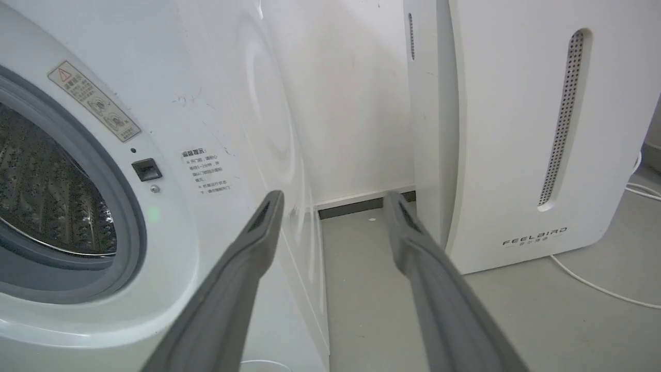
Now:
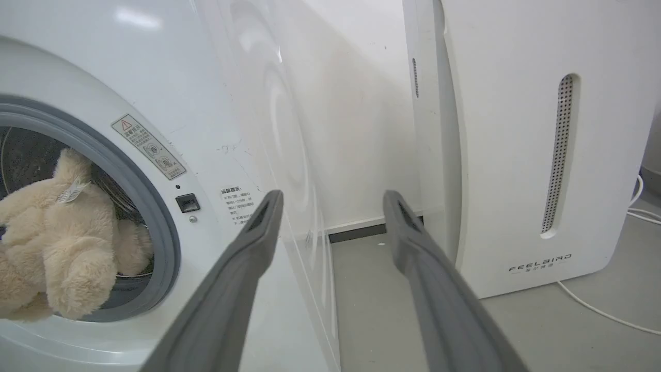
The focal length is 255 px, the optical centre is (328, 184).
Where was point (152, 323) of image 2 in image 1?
[121, 304]
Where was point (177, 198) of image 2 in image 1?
[134, 164]
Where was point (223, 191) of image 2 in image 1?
[184, 154]
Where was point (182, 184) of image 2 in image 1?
[137, 147]
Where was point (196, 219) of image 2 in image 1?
[158, 188]
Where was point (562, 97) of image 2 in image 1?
[571, 56]
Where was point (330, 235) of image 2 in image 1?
[320, 211]
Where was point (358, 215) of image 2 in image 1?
[348, 190]
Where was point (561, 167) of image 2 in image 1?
[564, 135]
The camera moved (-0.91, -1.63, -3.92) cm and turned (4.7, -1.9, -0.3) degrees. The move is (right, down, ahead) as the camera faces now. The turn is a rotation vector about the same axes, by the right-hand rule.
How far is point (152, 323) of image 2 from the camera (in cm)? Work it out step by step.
In image 1: (121, 304)
Lens distortion: too large to triangulate
Depth by eye ≈ 39.2 cm
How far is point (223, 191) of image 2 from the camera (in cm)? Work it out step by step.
In image 1: (184, 154)
Lens distortion: small
With the camera's turn undone = (184, 154) rotated by (-4.7, 1.9, 0.3) degrees = (196, 175)
Shift in x = 196 - 223 = -27 px
Pixels from centre = 196 - 328 = -132 px
Depth = (focal length × move right - pixels from centre × move ahead) / shift = (255 × (-0.91) - (-132) × (-3.92)) / (-27) = (-232.05 - 517.44) / (-27) = -749.49 / (-27) = 27.8 cm
